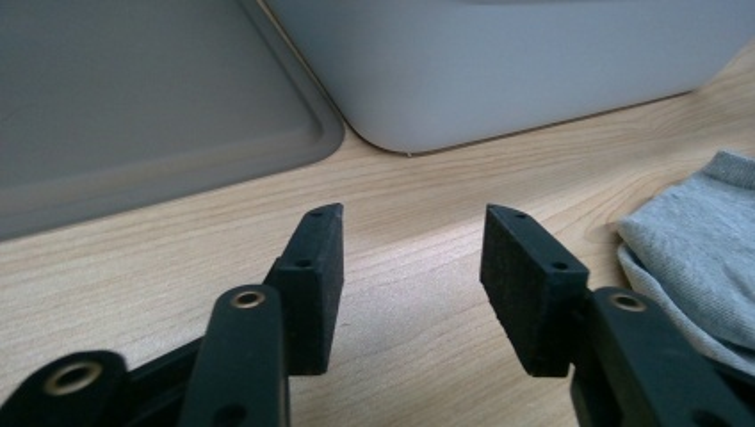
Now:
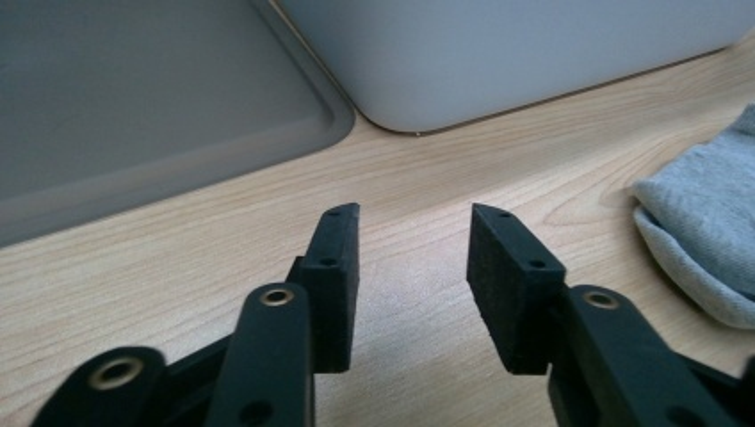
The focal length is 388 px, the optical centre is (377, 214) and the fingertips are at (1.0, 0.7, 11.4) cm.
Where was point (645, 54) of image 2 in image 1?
[626, 91]
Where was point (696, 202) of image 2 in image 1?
[677, 246]
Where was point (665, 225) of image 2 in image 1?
[648, 266]
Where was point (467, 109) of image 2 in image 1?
[458, 131]
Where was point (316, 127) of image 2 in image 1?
[303, 139]
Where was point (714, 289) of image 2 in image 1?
[696, 336]
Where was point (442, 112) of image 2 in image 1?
[434, 132]
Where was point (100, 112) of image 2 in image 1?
[62, 104]
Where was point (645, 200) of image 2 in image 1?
[629, 239]
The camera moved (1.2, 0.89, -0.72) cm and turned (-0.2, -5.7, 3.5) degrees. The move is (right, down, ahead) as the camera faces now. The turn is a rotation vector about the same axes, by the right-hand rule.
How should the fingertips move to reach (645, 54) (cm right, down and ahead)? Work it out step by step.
In image 1: (626, 91)
Lens distortion: small
With the camera's turn undone = (626, 91) rotated by (0.2, 5.7, -3.5) degrees = (676, 63)
Disparity in x = 676 - 645 = 31 px
Pixels from centre = 676 - 377 = 299 px
Depth = (focal length * move right - pixels from centre * move ahead) / disparity = (388 * 1.2 - 299 * (-0.72)) / 31 = (465.6 - (-215.28)) / 31 = 680.88 / 31 = 22.0 cm
Right of the camera: about 15.4 cm
Down from the camera: about -9.2 cm
Offset = (right, down, depth) - fingertips = (15.4, -9.2, 22.0) - (1.0, 0.7, 11.4) = (14.4, -9.9, 10.6) cm
Between the fingers? no
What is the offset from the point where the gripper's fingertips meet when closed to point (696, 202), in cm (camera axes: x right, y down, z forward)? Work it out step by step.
In image 1: (677, 246)
Lens distortion: small
With the camera's turn undone = (677, 246) rotated by (0.2, 5.7, -3.5) degrees = (746, 226)
Disparity in x = 746 - 696 = 50 px
Pixels from centre = 746 - 377 = 369 px
Depth = (focal length * move right - pixels from centre * move ahead) / disparity = (388 * 1.2 - 369 * (-0.72)) / 50 = (465.6 - (-265.68)) / 50 = 731.28 / 50 = 14.6 cm
Right of the camera = (x - centre x) * depth / focal length = (696 - 377) * 14.6 / 388 = 12.0 cm
Down from the camera = (y - centre y) * depth / focal length = (202 - 214) * 14.6 / 388 = -0.5 cm
Offset = (right, down, depth) - fingertips = (12.0, -0.5, 14.6) - (1.0, 0.7, 11.4) = (11.0, -1.2, 3.2) cm
Between the fingers? no
